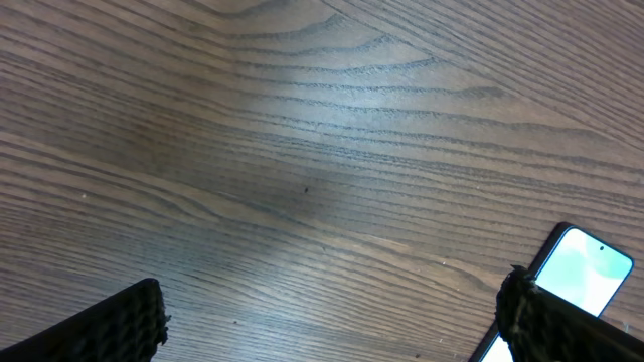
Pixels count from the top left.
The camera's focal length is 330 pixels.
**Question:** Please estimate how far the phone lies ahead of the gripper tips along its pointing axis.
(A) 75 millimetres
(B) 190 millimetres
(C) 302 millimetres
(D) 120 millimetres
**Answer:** (D)

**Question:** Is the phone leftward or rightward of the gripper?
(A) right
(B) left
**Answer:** (A)

